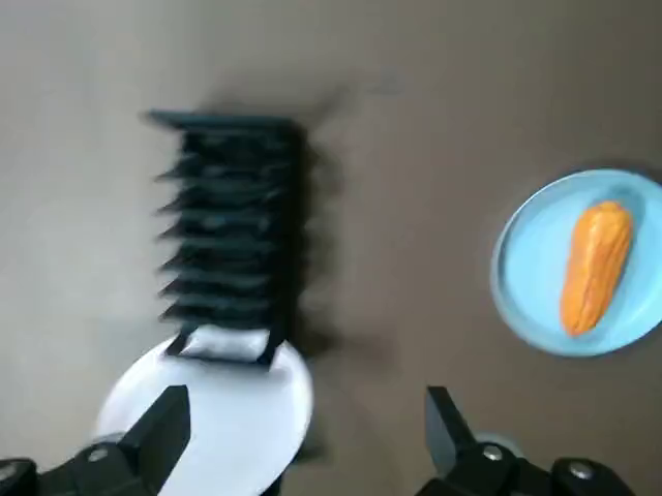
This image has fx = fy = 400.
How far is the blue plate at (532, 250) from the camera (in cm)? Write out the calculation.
Actual size ≈ 18.7 cm
Edge pixels: (576, 174), (576, 355)
Apparent size = 355 - 174 = 181 px
Distance from the camera = focal length · actual size / apparent size = 400 · 18.7 / 181 = 41.3 cm
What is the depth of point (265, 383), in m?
0.403
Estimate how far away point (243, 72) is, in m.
0.386
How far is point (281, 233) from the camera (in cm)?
38.4
